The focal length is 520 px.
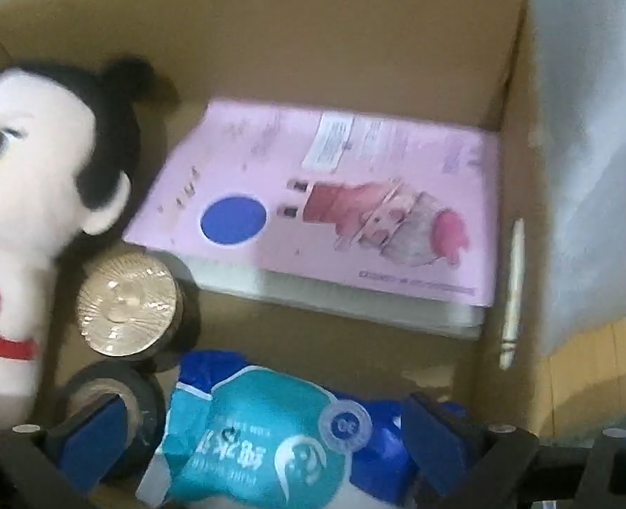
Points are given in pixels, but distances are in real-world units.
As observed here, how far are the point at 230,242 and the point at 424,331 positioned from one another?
97mm

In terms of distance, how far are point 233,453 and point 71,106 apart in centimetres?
17.9

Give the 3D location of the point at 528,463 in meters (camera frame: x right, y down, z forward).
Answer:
(0.038, 0.035, 0.078)

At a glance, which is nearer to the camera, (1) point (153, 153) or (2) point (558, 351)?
(1) point (153, 153)

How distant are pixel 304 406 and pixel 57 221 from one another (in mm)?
146

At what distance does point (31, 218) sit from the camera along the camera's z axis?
0.724 feet

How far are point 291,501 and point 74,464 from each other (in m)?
0.097

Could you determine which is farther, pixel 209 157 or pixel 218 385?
pixel 209 157

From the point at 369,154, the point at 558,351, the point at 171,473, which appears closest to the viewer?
the point at 171,473

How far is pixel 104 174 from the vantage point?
0.786 feet

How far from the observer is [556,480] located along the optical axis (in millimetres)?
79

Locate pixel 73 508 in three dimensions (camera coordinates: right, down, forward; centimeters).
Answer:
(-3.3, 3.6, 6.1)

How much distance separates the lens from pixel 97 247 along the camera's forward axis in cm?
26.0

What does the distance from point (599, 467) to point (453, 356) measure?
0.147 meters

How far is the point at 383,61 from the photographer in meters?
0.252

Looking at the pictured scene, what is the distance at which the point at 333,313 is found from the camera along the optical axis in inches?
9.02

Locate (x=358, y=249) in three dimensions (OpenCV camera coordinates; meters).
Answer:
(0.020, -0.002, 0.233)

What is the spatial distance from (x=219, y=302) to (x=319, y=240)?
0.177 ft

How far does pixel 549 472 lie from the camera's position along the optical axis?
0.260 ft

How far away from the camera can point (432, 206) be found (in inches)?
9.48

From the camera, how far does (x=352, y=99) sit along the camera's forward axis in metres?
0.276

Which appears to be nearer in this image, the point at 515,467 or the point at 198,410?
the point at 515,467

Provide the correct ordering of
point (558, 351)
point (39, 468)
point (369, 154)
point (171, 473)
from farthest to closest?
point (558, 351) > point (369, 154) > point (171, 473) > point (39, 468)
